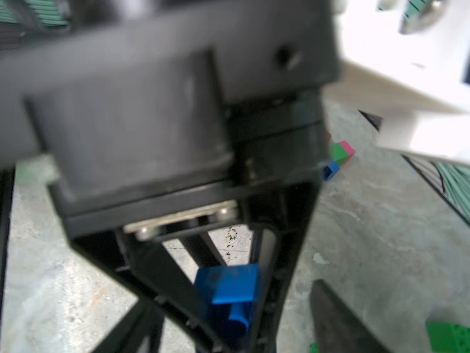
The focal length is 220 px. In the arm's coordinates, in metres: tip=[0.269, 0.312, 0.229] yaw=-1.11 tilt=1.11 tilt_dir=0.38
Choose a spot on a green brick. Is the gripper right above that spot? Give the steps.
Green brick: at (452, 340)
Spot straight below the gripper: (206, 323)
Offset right in the image ≈ 0.307 m
Offset up in the image ≈ -0.014 m
Image right, in the arm's axes = (cos(yaw), sin(yaw)) = (cos(-1.11), sin(-1.11)) = (0.445, -0.896)
Image up, in the arm's axes = (-sin(yaw), cos(yaw)) = (0.896, 0.445)
Move = offset right × image right + offset up × image up = 0.307 × (0.445, -0.896) + (-0.014) × (0.896, 0.445) = (0.124, -0.281) m
Goal = tip + move = (0.269, 0.312) + (0.124, -0.281) = (0.393, 0.031) m
Length of the move = √(0.124² + (-0.281)²) = 0.307 m
Lined up (within 0.02 m)? 0.307 ≥ 0.02, so no
